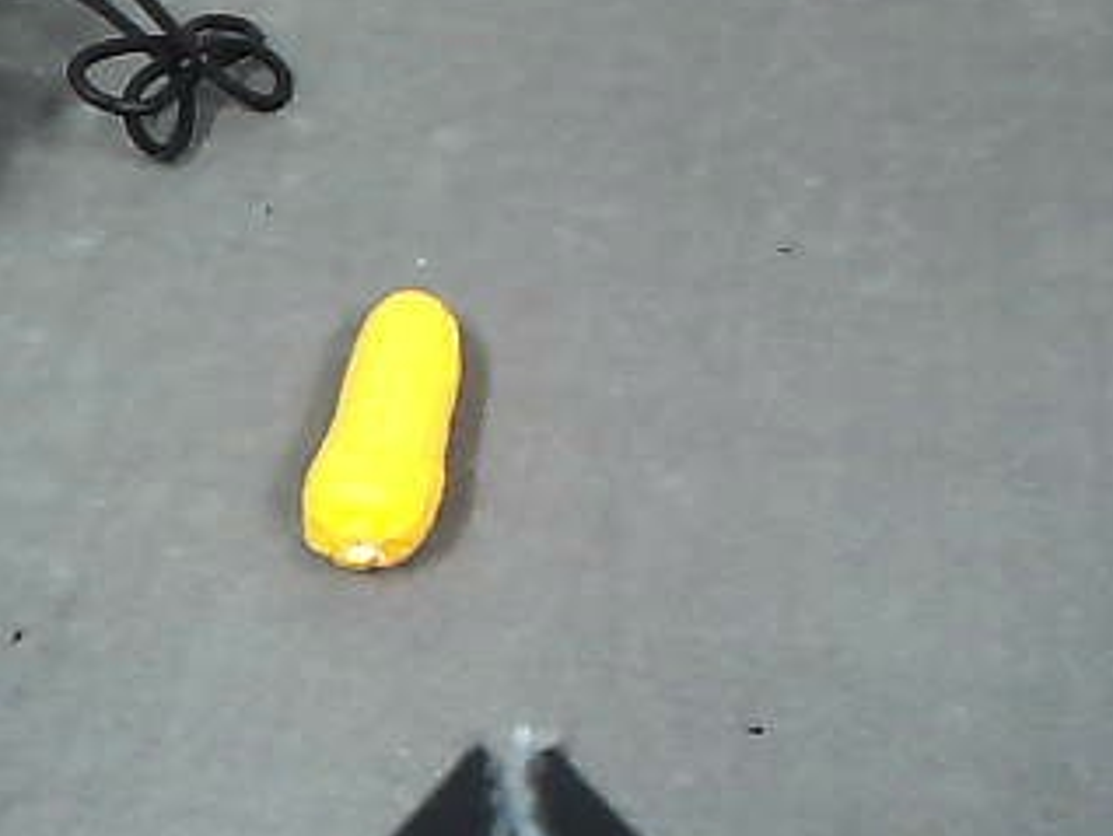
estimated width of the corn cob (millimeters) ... 45
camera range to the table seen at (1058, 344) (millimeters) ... 622
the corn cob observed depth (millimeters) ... 539
